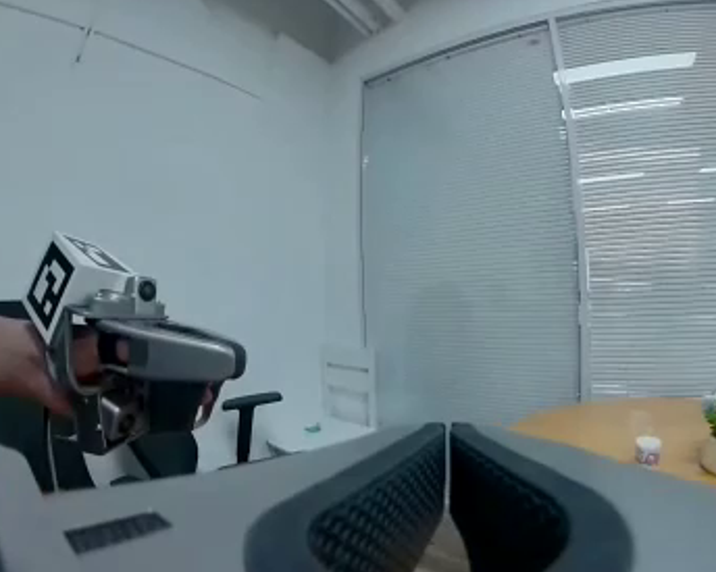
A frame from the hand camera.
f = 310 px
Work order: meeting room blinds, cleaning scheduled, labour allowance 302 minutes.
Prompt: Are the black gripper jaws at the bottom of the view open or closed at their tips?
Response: Closed

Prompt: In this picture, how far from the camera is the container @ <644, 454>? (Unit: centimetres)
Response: 43

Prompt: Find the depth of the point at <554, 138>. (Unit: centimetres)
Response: 105

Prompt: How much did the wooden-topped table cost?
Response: The photo can't show what the table cost.

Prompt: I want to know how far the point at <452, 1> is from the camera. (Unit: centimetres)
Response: 133

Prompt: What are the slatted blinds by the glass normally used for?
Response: They are normally used to block light and give privacy.

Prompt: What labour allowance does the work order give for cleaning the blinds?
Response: 302 minutes

